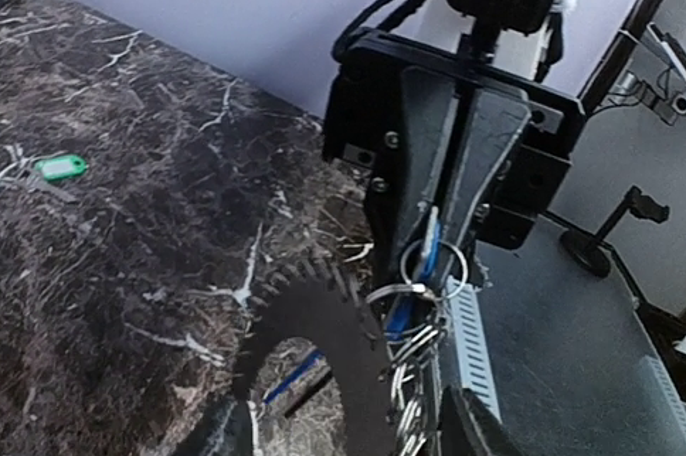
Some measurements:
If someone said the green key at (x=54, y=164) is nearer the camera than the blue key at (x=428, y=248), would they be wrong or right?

wrong

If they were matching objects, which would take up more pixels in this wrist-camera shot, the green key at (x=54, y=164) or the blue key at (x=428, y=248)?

the blue key

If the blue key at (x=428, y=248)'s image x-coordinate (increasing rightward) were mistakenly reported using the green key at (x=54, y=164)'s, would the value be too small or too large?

too small

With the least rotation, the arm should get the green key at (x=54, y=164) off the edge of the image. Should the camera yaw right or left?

right

